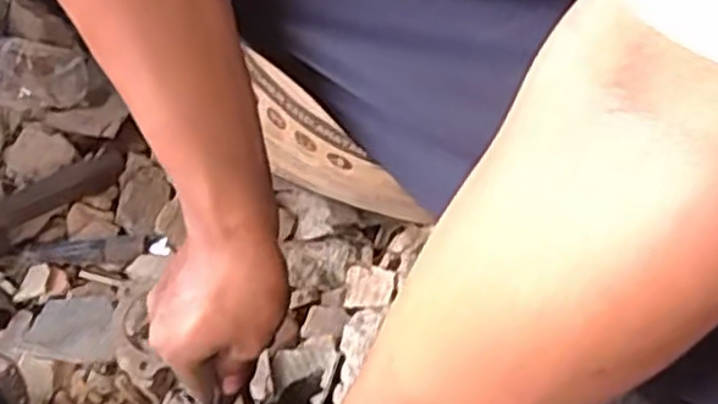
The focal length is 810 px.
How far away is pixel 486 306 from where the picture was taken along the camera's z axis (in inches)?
10.19

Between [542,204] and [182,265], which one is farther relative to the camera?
[182,265]

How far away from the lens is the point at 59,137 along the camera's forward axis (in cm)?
73.9

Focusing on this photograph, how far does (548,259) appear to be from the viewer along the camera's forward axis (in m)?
0.240

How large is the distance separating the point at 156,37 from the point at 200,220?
9.3cm

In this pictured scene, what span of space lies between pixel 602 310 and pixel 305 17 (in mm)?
204

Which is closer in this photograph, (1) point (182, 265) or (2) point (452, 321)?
(2) point (452, 321)

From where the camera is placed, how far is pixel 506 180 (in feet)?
0.845

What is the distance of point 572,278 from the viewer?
9.35 inches

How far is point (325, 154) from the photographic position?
600 mm

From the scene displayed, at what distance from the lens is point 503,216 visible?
25.3cm

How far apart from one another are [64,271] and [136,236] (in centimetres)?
7.2

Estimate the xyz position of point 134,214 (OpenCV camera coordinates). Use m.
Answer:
(-0.203, 0.011, 0.705)

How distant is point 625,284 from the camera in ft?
0.756

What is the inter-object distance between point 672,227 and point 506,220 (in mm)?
46

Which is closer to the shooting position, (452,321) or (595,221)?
(595,221)

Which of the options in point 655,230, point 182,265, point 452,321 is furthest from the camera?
point 182,265

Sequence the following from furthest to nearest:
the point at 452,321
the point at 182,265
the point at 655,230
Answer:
the point at 182,265
the point at 452,321
the point at 655,230

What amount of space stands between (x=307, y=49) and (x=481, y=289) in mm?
173

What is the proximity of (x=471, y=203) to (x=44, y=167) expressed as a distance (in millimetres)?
564

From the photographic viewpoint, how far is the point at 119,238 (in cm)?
67.9

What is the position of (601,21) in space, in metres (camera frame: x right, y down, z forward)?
(0.059, -0.046, 0.227)

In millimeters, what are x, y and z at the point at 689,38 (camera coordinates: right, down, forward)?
(72, -37, 206)
